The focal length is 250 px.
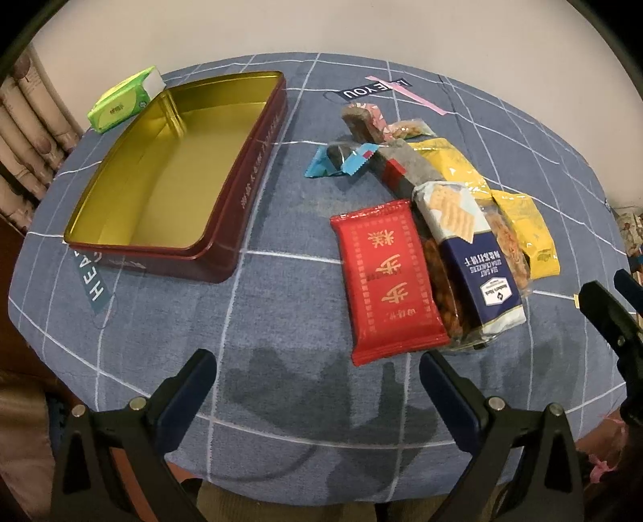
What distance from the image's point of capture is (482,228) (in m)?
0.148

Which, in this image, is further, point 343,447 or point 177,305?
point 177,305

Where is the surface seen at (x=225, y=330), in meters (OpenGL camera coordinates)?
(-0.063, -0.036, -0.157)

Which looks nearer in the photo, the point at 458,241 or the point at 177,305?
the point at 458,241

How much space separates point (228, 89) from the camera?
22.4 cm

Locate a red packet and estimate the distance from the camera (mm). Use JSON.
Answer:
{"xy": [386, 281], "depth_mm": 152}

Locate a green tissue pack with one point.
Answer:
(125, 98)

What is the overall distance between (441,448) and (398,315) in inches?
4.12

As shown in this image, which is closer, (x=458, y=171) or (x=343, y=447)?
(x=343, y=447)

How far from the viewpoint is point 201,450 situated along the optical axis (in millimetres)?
126

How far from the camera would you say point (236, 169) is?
0.149 metres

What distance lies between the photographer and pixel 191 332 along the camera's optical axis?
0.156 metres

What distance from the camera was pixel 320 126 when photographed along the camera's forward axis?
0.230 meters

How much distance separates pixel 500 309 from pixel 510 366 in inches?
2.63

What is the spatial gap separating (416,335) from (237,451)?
0.139 metres

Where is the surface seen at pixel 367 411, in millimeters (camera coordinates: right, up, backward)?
(32, -86, -138)

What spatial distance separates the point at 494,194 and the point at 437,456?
23.9 cm

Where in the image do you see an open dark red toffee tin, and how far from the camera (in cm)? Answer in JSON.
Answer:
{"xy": [225, 241], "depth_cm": 15.1}

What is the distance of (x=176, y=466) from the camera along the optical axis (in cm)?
11.9

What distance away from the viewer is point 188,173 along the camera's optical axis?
20.7 cm
